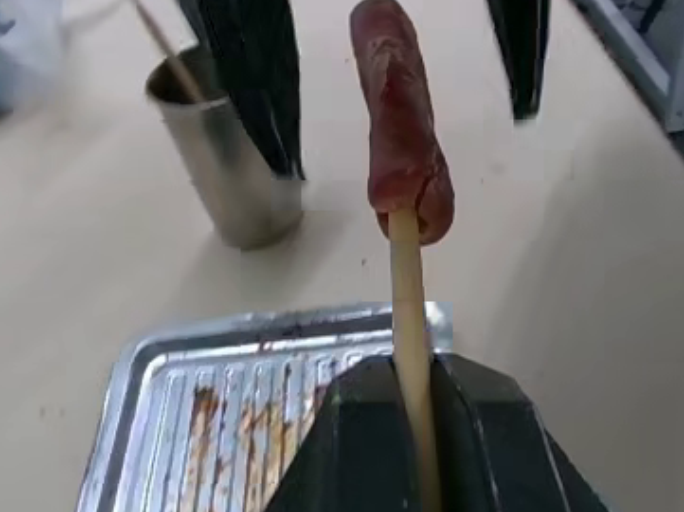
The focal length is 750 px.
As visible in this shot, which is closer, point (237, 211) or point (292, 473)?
point (292, 473)

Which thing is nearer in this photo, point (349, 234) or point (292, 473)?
point (292, 473)

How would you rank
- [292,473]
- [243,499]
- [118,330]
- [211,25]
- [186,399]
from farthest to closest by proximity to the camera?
[118,330]
[186,399]
[243,499]
[211,25]
[292,473]

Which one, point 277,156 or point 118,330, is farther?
point 118,330

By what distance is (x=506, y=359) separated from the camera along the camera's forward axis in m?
0.288

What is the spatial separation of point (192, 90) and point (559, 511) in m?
0.321

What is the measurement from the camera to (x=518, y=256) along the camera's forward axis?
33.3 cm

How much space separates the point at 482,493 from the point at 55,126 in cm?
51.1

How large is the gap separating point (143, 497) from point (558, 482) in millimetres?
228

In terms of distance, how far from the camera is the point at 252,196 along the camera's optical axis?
0.351m

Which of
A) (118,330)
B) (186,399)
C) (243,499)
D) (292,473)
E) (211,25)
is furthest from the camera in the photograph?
(118,330)

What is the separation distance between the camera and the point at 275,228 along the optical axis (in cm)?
36.7

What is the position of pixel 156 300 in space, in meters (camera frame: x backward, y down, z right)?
(-0.356, 0.021, -0.088)

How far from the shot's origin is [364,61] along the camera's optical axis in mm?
163

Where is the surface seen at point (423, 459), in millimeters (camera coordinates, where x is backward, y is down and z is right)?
(-79, 22, 9)

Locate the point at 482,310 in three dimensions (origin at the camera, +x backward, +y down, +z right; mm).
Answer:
(-311, 23, 58)

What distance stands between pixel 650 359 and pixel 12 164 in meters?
0.403

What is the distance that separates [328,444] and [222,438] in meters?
0.218

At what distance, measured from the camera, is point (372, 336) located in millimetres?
300

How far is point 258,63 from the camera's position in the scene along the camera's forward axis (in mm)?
126

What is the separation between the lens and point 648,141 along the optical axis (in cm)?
38.6

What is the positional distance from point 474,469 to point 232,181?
0.289 meters

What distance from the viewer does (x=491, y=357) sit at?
29.0cm
